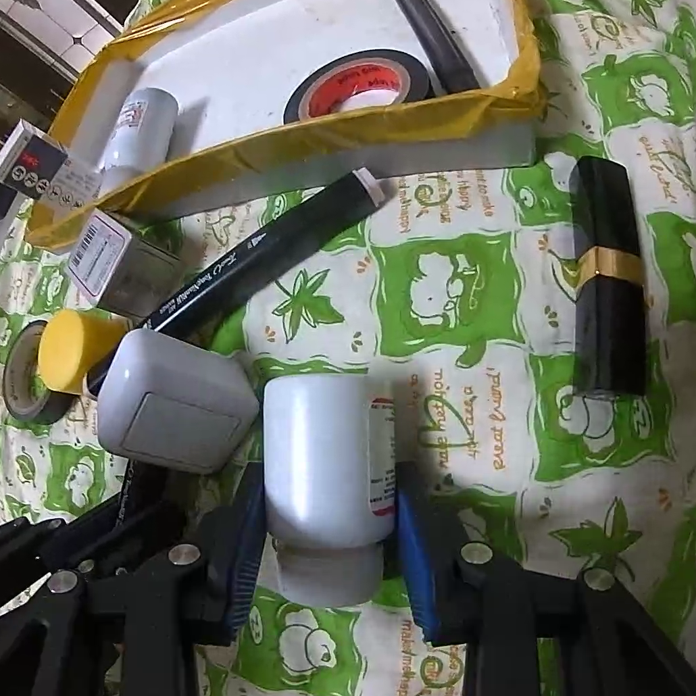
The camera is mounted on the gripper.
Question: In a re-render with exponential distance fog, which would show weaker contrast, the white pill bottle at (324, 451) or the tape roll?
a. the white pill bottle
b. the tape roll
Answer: b

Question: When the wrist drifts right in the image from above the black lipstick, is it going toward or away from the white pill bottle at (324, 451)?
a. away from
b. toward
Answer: a

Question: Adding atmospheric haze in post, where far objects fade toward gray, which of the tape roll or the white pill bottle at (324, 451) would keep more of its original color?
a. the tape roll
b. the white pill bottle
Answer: b

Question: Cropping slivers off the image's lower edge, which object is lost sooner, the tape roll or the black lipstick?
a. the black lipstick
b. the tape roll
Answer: a

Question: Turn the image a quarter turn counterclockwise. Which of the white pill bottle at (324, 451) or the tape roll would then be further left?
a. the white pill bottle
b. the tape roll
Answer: b

